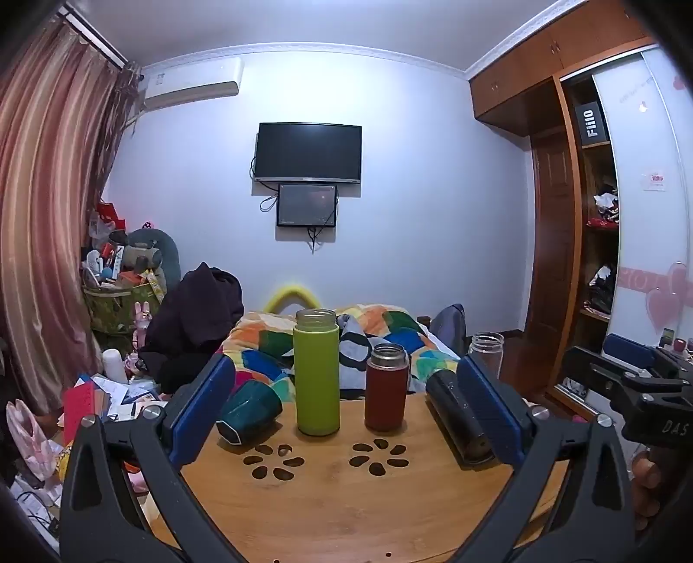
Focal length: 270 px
Query: Determine whether the spot at column 351, row 405 or the spot at column 272, row 133 is closer to the camera.
Result: Weighing the spot at column 351, row 405 against the spot at column 272, row 133 for camera distance, the nearer is the spot at column 351, row 405.
Query: distance camera the spot at column 176, row 249
Give it in metres. No need to be exact.
Result: The camera sees the spot at column 176, row 249 at a depth of 1.6 m.
Query: How far do you reckon the spot at column 298, row 92 is from the spot at column 272, row 133 (metres)? No need to be exact.
Result: Measured point to point, the spot at column 298, row 92 and the spot at column 272, row 133 are 0.4 m apart.
Query: Depth estimate for the spot at column 353, row 261, please. Give it in metres. No need to be exact.
Result: As far as I can tell, the spot at column 353, row 261 is 1.9 m from the camera.
